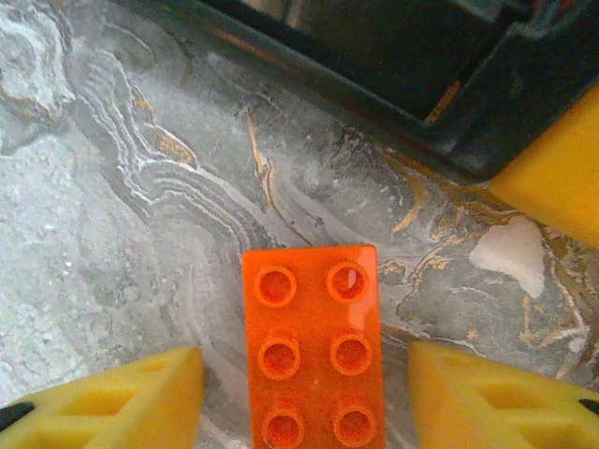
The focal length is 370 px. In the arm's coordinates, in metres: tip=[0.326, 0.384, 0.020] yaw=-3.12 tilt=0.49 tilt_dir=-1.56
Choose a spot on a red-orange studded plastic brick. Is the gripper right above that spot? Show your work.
Red-orange studded plastic brick: at (313, 323)
Spot straight below the gripper: (304, 363)
Offset right in the picture ≈ 0.002 m
Offset up in the picture ≈ 0.013 m
Picture right, in the arm's axes = (cos(yaw), sin(yaw)) = (cos(-3.12), sin(-3.12)) = (-1.000, -0.022)
Picture up, in the arm's axes = (-sin(yaw), cos(yaw)) = (0.022, -1.000)
Move = offset right × picture right + offset up × picture up = 0.002 × (-1.000, -0.022) + 0.013 × (0.022, -1.000) = (-0.002, -0.013) m
Target = tip + move = (0.326, 0.384) + (-0.002, -0.013) = (0.324, 0.371) m
Distance to move = √((-0.002)² + (-0.013)²) = 0.013 m
Lined up (within 0.02 m)? 0.013 < 0.02, so yes
